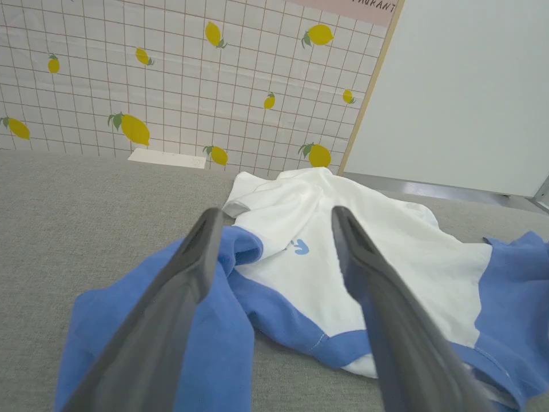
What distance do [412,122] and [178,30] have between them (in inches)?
35.85

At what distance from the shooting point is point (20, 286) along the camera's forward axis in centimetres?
19.8

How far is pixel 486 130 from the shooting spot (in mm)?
1171

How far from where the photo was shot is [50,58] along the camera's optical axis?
27.64 inches

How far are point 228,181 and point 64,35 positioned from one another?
69.0 centimetres

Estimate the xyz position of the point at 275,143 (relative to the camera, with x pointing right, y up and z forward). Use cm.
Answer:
(0.5, 20.6, 91.8)

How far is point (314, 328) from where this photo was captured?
0.20 m

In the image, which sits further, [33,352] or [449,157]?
[449,157]

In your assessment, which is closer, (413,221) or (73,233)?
(73,233)

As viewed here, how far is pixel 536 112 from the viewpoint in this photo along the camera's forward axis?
1.15m

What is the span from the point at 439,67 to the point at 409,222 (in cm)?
93.3

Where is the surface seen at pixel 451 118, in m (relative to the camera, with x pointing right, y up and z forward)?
(0.715, 0.353, 1.123)

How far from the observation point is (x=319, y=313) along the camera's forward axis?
228mm

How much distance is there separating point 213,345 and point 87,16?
0.87m

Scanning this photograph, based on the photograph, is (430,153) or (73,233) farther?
(430,153)

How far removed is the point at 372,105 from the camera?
1.05 m

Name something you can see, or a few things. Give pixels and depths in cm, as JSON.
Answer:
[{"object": "plain white panel", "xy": [472, 86], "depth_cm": 105.4}]

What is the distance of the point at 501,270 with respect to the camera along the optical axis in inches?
11.79
